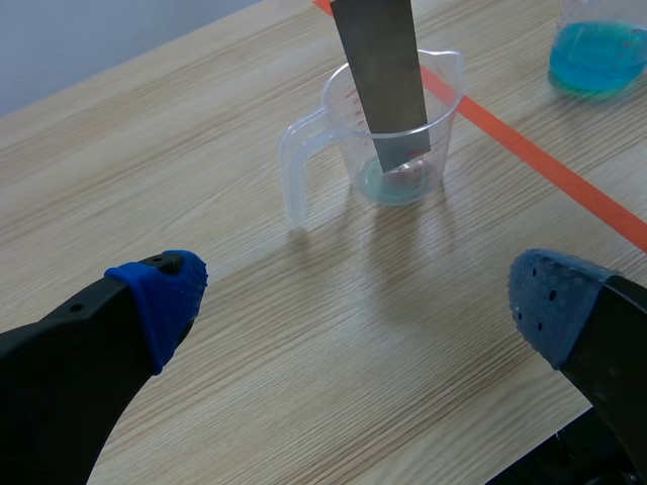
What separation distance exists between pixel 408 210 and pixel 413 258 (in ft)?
0.14

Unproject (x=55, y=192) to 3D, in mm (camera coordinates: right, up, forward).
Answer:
(-276, 59, 399)

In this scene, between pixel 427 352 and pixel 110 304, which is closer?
pixel 110 304

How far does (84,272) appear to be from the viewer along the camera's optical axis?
0.34m

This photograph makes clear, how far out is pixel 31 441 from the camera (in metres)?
0.06

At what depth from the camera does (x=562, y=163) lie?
1.018 ft

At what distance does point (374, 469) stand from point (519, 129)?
0.29 m

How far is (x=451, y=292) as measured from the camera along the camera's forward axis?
269mm

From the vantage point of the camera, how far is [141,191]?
37.8 cm

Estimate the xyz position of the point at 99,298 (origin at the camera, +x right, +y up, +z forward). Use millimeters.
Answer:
(-45, -10, 78)

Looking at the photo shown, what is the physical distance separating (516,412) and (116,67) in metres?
0.59

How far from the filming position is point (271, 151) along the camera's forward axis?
0.38m

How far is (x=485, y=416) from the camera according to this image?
0.23m

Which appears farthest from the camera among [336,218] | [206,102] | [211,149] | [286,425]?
[206,102]

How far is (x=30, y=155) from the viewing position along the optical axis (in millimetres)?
442

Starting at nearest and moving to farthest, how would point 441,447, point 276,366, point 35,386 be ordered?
point 35,386
point 441,447
point 276,366

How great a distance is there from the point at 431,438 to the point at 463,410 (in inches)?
0.97

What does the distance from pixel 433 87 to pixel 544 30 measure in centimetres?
21.9

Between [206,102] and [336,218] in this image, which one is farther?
[206,102]

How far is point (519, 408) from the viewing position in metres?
0.23

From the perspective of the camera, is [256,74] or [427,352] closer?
[427,352]

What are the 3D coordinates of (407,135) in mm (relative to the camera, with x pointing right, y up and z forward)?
(48, 68, 236)

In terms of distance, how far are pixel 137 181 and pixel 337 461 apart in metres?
0.31
